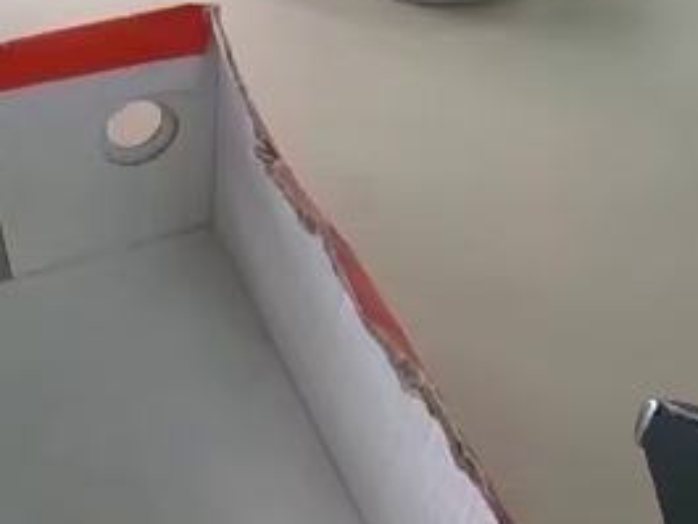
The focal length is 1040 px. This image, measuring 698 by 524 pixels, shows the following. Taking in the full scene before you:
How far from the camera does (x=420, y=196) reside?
0.338 metres

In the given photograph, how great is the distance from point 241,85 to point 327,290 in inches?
2.32

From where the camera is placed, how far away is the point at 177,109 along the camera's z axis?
27.8 centimetres

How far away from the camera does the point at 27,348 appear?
27.8 centimetres

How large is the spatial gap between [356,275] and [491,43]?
0.203 m

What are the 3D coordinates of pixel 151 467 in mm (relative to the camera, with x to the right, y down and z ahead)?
(-50, 52, 258)

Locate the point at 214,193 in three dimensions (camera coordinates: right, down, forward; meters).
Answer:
(-0.039, -0.019, 0.303)

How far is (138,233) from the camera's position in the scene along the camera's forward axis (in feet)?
0.991

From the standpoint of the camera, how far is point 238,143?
26.1cm

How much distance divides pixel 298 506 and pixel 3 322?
0.324ft

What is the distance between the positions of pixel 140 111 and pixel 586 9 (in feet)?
0.666

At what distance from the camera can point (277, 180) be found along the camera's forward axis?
0.235 meters

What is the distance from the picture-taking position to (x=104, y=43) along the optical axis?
0.849ft

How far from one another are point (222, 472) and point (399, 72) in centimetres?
17.6

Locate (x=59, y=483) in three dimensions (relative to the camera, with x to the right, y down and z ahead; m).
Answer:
(-0.073, 0.056, 0.252)

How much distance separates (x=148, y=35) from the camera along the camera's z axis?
26.2 centimetres

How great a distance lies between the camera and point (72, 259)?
0.975 ft

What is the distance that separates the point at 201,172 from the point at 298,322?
0.211 feet
